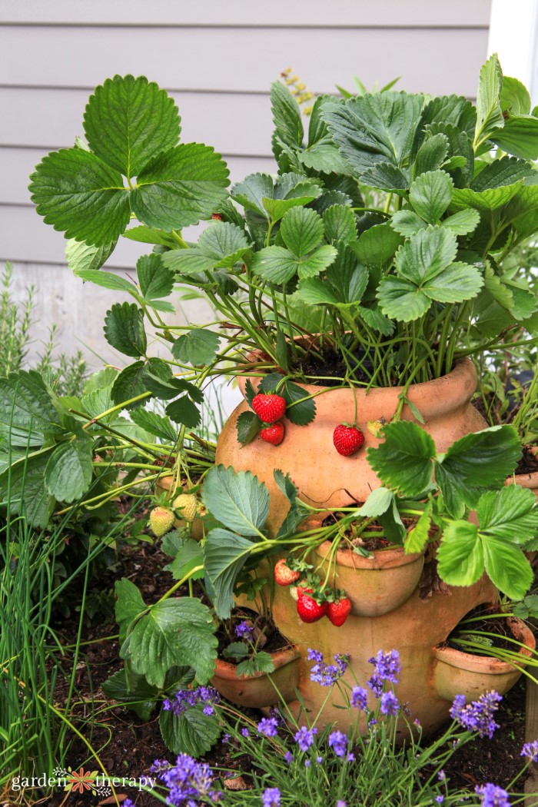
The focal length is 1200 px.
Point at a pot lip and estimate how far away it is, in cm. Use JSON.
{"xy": [420, 392], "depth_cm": 125.2}
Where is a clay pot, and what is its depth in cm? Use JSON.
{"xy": [320, 451], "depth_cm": 125.8}
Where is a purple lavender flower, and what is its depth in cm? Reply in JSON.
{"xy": [476, 713], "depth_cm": 114.0}
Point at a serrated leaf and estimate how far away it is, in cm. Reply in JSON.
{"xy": [130, 123], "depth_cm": 119.3}
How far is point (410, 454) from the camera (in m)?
1.118
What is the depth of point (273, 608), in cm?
129.4
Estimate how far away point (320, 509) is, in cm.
122.1
